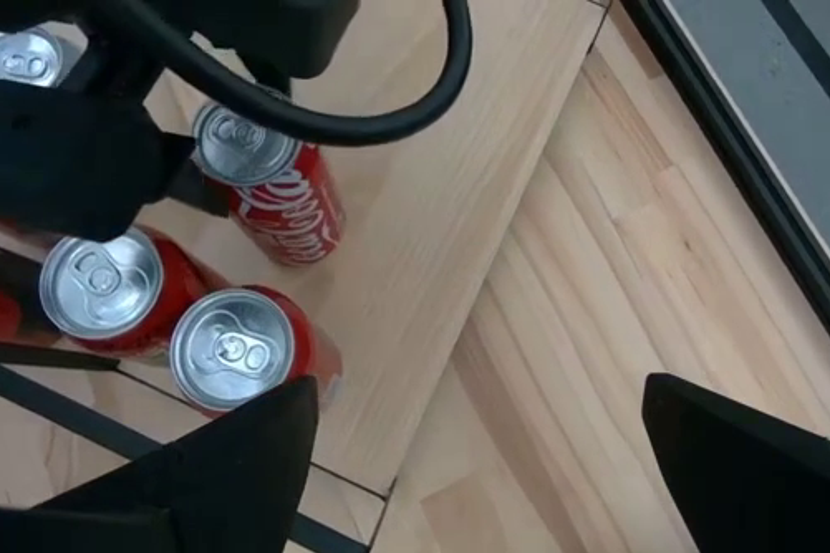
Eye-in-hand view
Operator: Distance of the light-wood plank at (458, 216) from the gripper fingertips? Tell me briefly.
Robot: Around 28.7 cm, I'd say.
